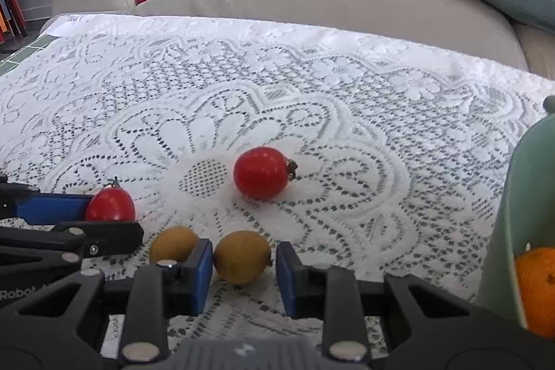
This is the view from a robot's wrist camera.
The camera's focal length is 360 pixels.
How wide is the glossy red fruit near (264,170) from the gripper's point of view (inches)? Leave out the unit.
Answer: 1.3
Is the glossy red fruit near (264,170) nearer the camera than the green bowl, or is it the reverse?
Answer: green bowl
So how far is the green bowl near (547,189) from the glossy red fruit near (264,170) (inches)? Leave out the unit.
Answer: 6.2
